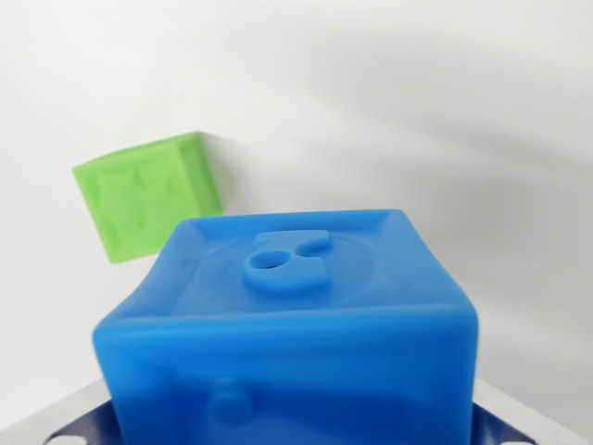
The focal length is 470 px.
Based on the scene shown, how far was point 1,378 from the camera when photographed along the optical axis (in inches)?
13.54

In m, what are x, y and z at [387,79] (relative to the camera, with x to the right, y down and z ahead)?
(0.051, -0.087, 0.284)

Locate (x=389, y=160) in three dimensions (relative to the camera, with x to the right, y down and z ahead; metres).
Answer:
(0.055, -0.040, 0.298)

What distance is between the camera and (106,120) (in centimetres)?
29.2

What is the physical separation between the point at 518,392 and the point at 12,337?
1.200 ft

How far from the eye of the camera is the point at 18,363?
0.340m

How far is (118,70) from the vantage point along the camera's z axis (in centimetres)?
28.4

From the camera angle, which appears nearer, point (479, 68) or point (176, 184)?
point (176, 184)

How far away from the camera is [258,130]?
0.293 m

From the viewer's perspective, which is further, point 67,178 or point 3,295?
point 3,295

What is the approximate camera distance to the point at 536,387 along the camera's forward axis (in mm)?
344

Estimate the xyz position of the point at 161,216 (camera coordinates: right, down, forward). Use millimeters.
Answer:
(-77, -4, 256)

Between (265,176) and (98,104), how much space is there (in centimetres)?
11.0

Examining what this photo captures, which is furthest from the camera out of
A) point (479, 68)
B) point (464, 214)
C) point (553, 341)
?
point (553, 341)

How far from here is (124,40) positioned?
279 millimetres

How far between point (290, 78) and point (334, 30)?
0.123ft

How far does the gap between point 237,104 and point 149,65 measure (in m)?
0.056

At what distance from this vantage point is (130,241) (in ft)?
0.855

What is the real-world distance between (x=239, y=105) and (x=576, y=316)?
27.0cm

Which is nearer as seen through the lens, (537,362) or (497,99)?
(497,99)

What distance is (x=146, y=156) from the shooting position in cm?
24.8

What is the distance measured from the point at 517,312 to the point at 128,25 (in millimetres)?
312

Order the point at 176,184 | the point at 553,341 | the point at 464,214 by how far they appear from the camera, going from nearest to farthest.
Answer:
the point at 176,184 < the point at 464,214 < the point at 553,341
